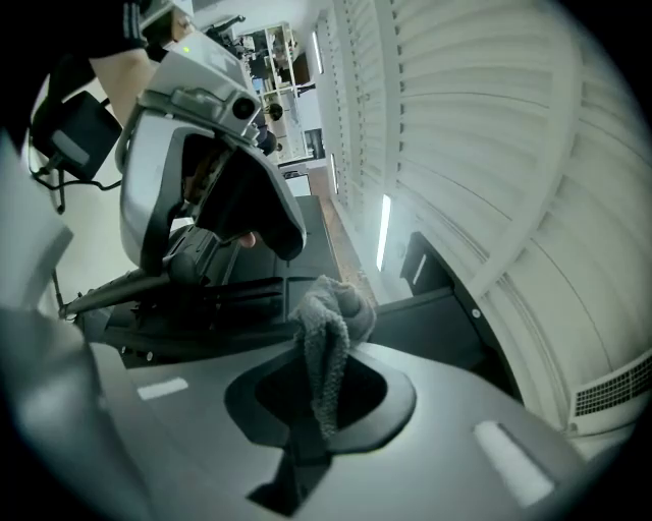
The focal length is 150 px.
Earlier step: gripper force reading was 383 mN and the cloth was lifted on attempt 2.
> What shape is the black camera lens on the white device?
Round
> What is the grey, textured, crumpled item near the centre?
It is a grey cloth.
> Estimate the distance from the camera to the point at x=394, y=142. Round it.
Relative to the camera, the point at x=394, y=142 sits at a depth of 159 cm.
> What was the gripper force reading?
The gripper force reading was 383 mN.
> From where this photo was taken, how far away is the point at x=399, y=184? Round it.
In this image, the depth of the point at x=399, y=184 is roughly 191 cm.
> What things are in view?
A grey cloth, a gripper, a white and black device, a black chair, shelves, lights and a curved white wall are in view.
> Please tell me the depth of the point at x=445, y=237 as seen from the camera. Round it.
The point at x=445, y=237 has a depth from the camera of 130 cm.
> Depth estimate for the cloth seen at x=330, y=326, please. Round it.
The estimated depth of the cloth seen at x=330, y=326 from the camera is 8 cm.
